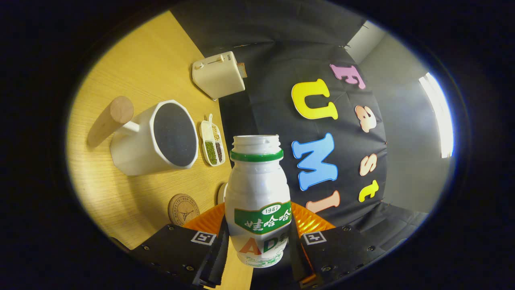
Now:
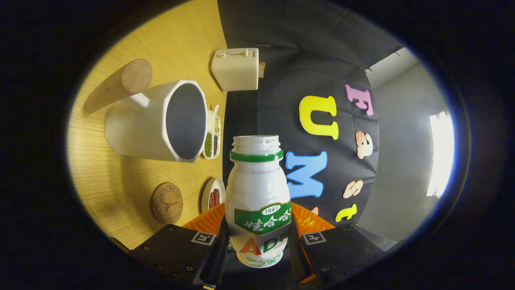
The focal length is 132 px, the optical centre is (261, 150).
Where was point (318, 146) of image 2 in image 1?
[320, 129]
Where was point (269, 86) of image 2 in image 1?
[257, 83]
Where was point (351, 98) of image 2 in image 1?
[339, 76]
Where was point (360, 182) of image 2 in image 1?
[373, 156]
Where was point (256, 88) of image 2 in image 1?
[243, 88]
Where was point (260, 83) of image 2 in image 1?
[245, 83]
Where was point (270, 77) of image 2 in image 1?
[255, 74]
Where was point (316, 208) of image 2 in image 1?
[336, 191]
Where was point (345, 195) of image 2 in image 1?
[362, 173]
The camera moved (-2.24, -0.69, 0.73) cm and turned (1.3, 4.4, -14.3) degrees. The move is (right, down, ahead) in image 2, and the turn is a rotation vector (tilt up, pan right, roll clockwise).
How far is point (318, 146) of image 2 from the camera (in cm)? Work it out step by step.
Same point in image 1: (320, 129)
Lens distortion: small
With the camera's turn undone = (320, 129) rotated by (-1.3, -4.4, 14.3) degrees = (311, 146)
Shift in x = 311 - 318 = -7 px, too small to triangulate
Estimated depth: about 80.7 cm
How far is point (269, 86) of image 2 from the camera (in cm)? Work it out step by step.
Same point in image 1: (257, 83)
Lens distortion: too large to triangulate
Estimated depth: about 79.6 cm
